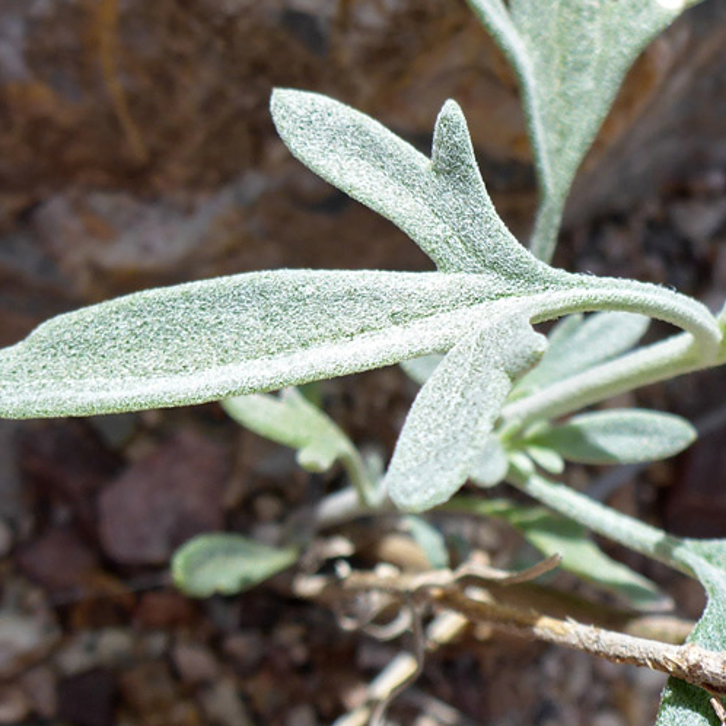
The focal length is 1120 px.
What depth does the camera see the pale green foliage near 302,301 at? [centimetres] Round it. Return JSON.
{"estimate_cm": 8}
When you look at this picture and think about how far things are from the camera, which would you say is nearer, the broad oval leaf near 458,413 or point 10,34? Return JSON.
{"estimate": "broad oval leaf near 458,413"}
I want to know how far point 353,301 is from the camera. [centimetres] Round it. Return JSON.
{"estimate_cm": 8}
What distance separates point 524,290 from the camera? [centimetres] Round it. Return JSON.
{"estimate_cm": 8}
